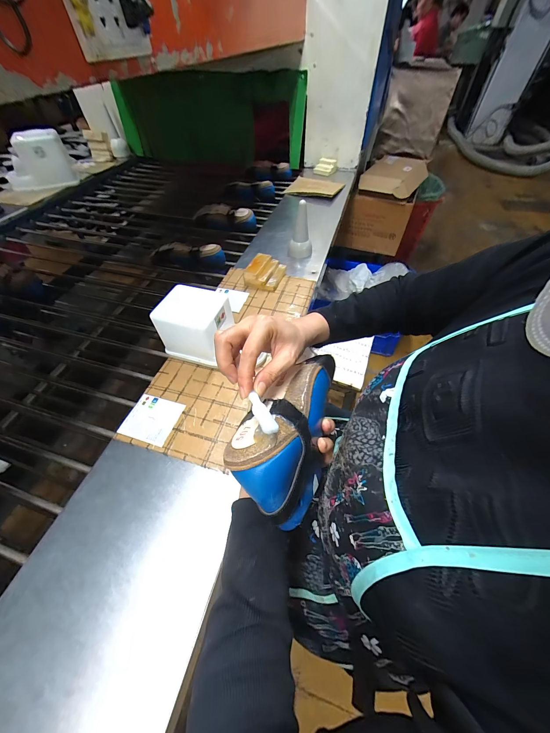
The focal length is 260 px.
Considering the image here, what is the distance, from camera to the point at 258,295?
0.628 metres

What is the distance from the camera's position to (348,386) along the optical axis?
77.5 cm

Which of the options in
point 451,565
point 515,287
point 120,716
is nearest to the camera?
point 451,565

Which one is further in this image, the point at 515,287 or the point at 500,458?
the point at 515,287

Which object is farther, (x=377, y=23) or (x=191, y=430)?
(x=377, y=23)

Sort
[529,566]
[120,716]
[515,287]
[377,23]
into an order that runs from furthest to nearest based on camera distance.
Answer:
[377,23]
[120,716]
[515,287]
[529,566]

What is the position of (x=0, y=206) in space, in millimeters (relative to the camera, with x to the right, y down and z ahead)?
(-1077, -628, 1017)

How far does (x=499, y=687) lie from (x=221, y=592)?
0.206 meters

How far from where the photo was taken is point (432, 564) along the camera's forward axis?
12.7 centimetres

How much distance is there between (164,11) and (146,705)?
89.6 cm

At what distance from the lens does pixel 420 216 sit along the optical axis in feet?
5.348

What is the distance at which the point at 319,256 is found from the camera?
0.760 metres

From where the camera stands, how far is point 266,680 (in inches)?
7.35

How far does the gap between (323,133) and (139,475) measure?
1.458m

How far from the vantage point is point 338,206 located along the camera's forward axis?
1007 mm

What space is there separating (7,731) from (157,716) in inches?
5.70

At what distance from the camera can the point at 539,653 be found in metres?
0.082

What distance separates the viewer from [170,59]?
397 millimetres

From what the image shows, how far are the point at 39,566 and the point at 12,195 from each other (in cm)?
147.7

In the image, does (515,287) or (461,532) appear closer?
(461,532)

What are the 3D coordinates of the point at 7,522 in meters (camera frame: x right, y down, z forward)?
(-0.705, 0.413, 0.683)

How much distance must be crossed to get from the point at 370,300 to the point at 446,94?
247.7 centimetres

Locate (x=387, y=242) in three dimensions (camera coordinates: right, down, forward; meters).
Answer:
(0.618, -0.683, 1.427)
